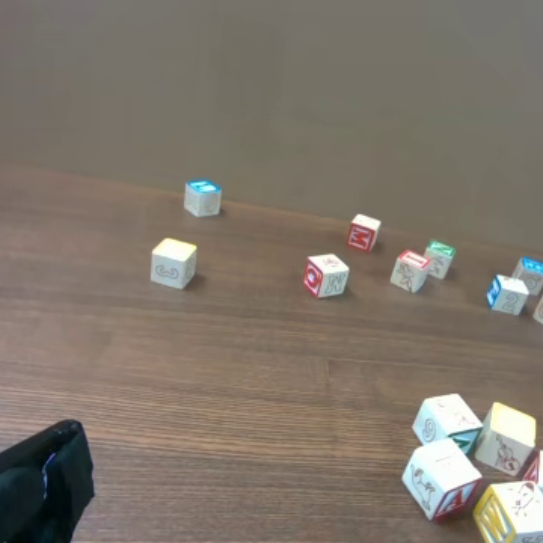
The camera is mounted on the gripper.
In the left-right direction, the yellow-topped cube located at column 506, row 442 is displaced from the claw by 11.3 cm to the right.
Projected onto the approach axis, the distance from the fingertips to the yellow-topped cube located at column 506, row 442 comes to 16.6 cm.
